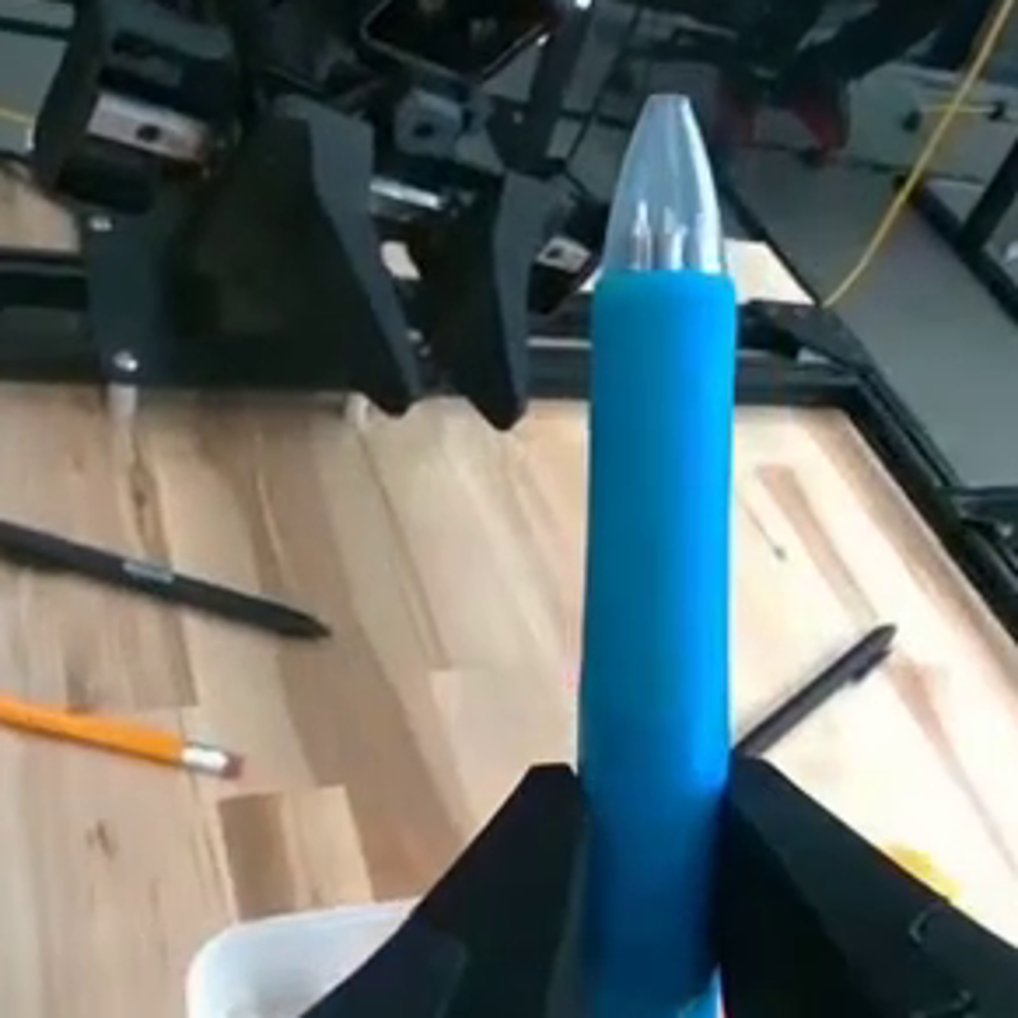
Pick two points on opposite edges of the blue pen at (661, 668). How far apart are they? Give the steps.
Real size ≈ 1.2 cm
Edges: (583, 667), (726, 669)
Size in pixels = √((726 − 583)² + (669 − 667)²) = 143 px
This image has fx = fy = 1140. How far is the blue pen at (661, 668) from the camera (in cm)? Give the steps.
Depth = focal length × real size / size in pixels = 1140 × 1.2 / 143 = 9.6 cm
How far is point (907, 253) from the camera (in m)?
3.162
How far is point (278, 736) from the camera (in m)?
0.403
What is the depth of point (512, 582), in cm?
49.4
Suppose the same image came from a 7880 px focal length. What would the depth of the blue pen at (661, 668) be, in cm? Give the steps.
Depth = focal length × real size / size in pixels = 7880 × 1.2 / 143 = 66.1 cm
